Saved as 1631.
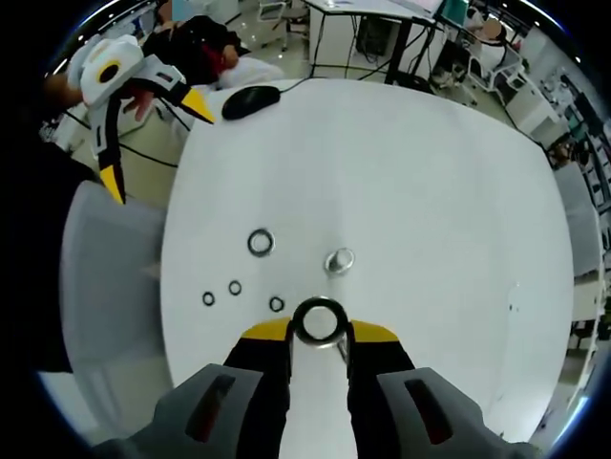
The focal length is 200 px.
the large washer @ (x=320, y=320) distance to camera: 221mm
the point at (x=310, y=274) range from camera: 235mm
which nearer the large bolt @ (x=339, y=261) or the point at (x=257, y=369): the point at (x=257, y=369)
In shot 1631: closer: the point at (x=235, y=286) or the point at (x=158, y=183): the point at (x=235, y=286)
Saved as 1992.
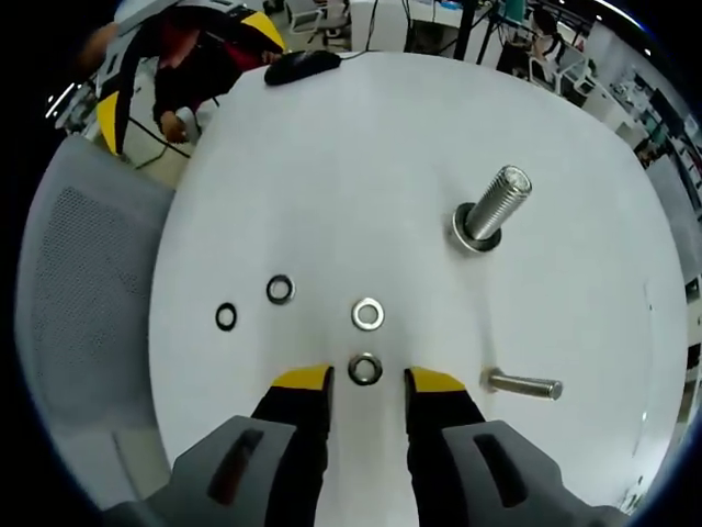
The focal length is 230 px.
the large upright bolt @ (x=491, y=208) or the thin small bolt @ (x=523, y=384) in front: the thin small bolt
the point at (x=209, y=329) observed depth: 130mm
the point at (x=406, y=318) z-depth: 132mm
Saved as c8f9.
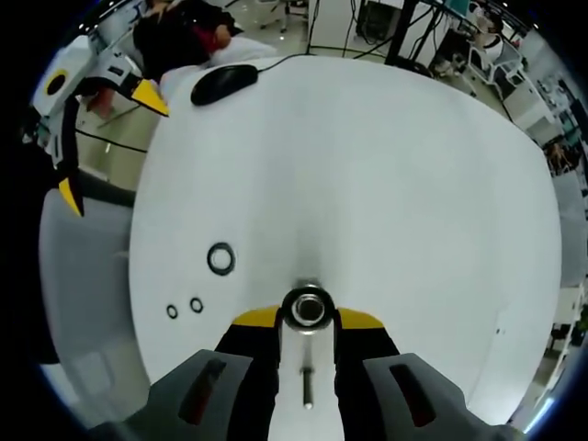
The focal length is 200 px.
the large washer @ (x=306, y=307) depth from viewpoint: 120mm
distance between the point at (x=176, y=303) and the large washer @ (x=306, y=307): 167mm
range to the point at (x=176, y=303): 183mm
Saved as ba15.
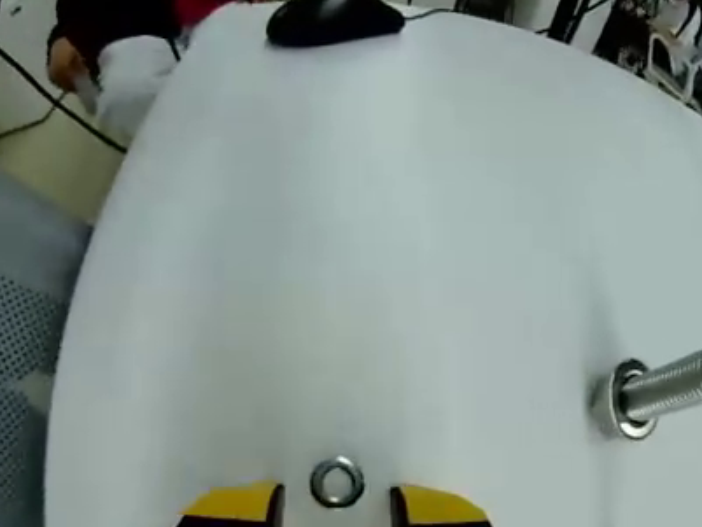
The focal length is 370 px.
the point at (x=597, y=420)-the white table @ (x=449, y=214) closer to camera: the point at (x=597, y=420)
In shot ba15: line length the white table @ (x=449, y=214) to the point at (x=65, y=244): 192mm
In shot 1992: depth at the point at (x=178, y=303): 136mm
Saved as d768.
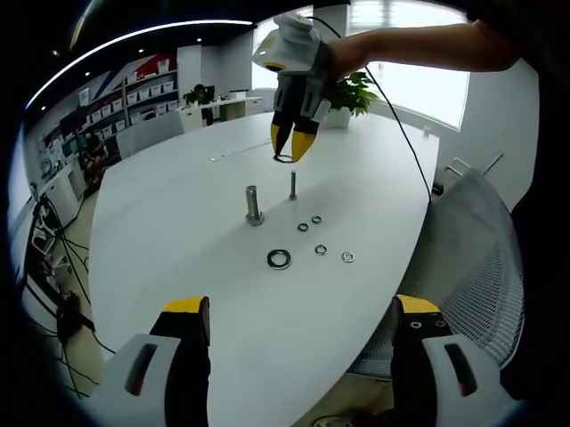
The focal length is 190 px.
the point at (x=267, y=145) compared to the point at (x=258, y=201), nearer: the point at (x=258, y=201)
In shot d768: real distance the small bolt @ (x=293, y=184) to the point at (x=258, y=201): 77mm
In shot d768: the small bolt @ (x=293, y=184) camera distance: 363mm
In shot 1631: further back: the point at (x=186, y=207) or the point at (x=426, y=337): the point at (x=186, y=207)
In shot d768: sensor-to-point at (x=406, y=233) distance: 315mm
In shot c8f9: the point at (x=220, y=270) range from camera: 188mm
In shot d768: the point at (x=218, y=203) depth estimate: 365mm
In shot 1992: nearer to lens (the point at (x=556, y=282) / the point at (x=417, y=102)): the point at (x=556, y=282)
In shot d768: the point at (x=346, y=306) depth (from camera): 210mm
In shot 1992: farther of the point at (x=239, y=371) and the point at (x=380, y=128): the point at (x=380, y=128)
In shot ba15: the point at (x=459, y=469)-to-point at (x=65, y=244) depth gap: 36mm
